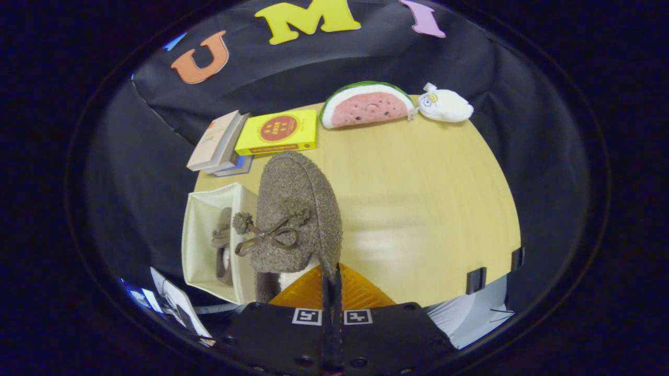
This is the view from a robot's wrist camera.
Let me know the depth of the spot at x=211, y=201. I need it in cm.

34.6 cm

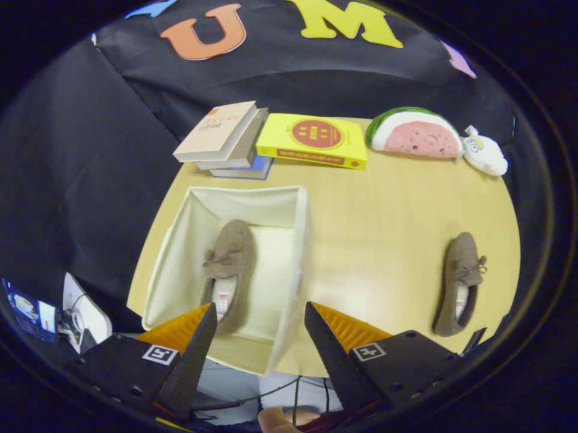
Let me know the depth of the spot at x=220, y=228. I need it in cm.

38.6 cm

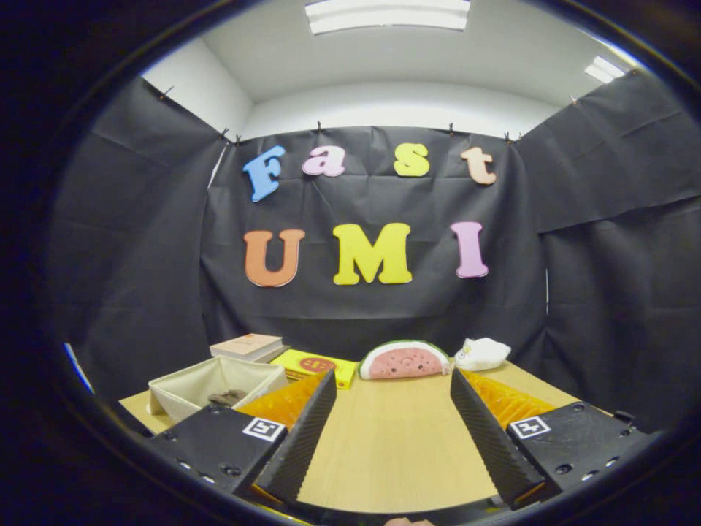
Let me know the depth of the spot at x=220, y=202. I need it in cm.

122.4 cm

